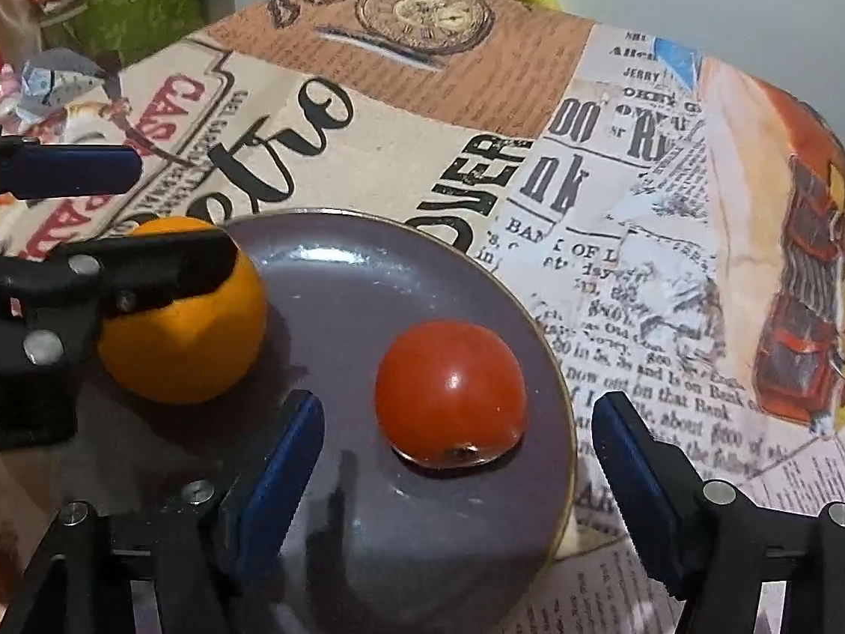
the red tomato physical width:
5 centimetres
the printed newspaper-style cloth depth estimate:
23 centimetres
